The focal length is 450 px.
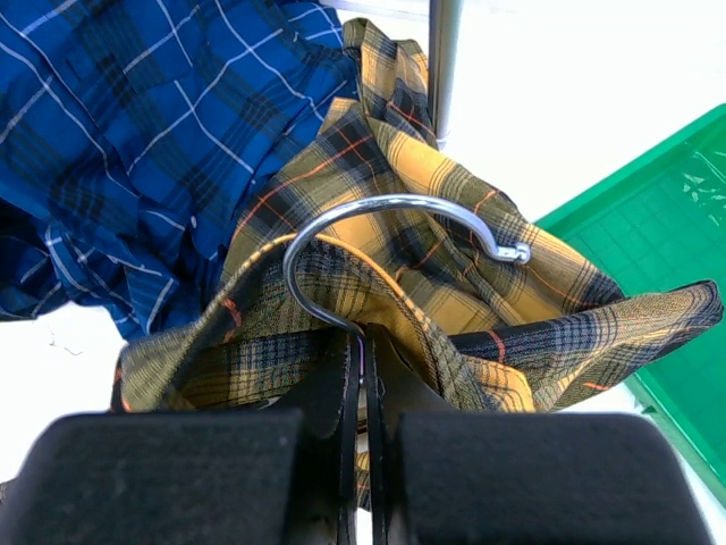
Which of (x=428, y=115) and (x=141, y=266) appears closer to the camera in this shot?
(x=141, y=266)

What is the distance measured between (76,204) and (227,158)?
17.5cm

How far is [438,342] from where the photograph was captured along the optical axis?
0.113 metres

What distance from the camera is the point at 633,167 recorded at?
40.4 cm

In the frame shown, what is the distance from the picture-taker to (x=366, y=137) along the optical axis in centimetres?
42.6

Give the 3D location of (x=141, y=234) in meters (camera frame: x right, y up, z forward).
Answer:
(-0.205, 0.039, 0.400)

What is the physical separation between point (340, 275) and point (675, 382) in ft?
1.355

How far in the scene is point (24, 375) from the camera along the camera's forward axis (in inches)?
18.49

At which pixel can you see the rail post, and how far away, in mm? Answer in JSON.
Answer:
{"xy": [444, 44], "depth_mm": 329}

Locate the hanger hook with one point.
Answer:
(389, 201)

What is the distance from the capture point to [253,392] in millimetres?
137

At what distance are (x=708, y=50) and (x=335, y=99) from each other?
0.424m

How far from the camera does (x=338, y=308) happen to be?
13.2 centimetres

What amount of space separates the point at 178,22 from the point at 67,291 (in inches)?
10.76

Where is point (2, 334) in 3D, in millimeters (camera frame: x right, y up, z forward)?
(-403, -63, 485)

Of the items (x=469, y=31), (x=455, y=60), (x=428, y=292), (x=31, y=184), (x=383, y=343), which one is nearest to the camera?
(x=383, y=343)

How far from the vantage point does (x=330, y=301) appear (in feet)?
0.427

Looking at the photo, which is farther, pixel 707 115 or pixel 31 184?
pixel 707 115

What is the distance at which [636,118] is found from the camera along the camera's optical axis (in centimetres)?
48.6
